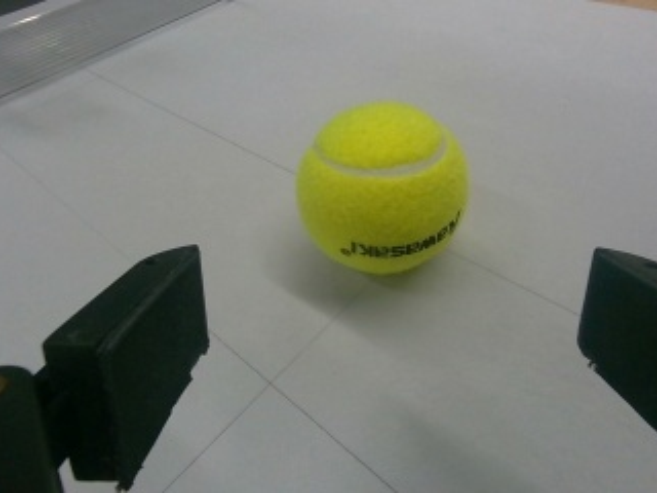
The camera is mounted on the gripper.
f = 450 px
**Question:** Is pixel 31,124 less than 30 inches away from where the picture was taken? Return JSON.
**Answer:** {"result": true}

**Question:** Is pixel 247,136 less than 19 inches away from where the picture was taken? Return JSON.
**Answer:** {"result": true}

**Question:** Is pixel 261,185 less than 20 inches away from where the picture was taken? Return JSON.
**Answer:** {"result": true}

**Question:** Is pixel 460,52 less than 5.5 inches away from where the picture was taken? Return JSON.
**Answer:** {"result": false}

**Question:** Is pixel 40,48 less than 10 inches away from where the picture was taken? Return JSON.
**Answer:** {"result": false}

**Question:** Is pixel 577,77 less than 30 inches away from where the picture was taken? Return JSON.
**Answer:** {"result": true}

